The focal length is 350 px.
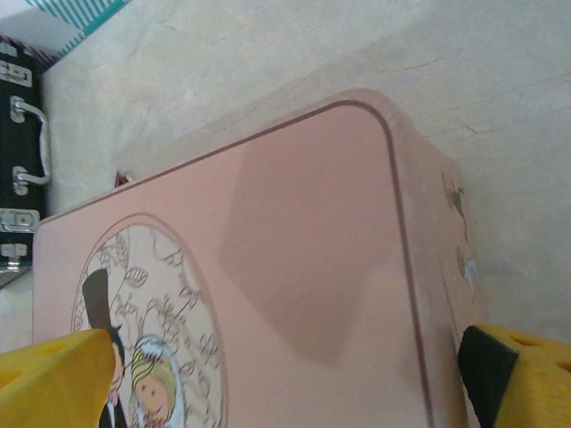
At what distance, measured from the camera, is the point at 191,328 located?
0.126 m

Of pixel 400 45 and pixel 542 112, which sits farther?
pixel 400 45

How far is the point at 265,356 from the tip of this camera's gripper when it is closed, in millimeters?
16

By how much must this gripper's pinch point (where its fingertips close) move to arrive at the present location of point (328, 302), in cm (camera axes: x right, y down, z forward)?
(1.1, -1.2, 0.0)

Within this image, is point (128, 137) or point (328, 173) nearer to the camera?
point (328, 173)

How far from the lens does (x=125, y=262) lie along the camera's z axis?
15.6cm

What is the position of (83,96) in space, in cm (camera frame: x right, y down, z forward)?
(-22.5, -13.5, 39.5)

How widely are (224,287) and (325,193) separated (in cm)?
4.8

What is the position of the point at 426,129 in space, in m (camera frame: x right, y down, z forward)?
(0.068, -0.040, 0.163)

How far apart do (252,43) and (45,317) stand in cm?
21.8

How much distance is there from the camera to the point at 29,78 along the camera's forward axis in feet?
1.494

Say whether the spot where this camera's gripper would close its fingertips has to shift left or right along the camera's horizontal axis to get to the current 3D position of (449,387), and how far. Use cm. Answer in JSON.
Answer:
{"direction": "right", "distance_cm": 3.8}

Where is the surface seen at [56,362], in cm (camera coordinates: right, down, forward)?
(-4.7, 3.1, 7.3)

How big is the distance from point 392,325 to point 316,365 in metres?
0.025

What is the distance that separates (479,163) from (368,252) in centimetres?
9.4

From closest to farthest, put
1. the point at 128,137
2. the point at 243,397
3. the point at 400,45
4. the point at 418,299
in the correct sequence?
the point at 418,299, the point at 243,397, the point at 400,45, the point at 128,137

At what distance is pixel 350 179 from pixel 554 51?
11.3 cm

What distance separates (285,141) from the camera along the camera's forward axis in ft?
0.345

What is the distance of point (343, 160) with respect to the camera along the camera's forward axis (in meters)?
0.093

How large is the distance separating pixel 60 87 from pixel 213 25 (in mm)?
291

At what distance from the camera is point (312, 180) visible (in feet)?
0.323

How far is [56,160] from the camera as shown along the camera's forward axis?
1.419ft

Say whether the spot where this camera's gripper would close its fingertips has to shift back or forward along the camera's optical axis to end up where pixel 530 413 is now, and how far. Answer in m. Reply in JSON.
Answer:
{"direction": "back", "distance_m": 0.024}

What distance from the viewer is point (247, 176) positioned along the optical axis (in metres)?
0.114

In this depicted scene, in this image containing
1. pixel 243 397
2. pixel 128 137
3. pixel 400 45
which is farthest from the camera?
pixel 128 137

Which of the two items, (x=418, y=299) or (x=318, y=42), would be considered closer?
(x=418, y=299)

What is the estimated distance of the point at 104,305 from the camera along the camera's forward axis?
165 mm
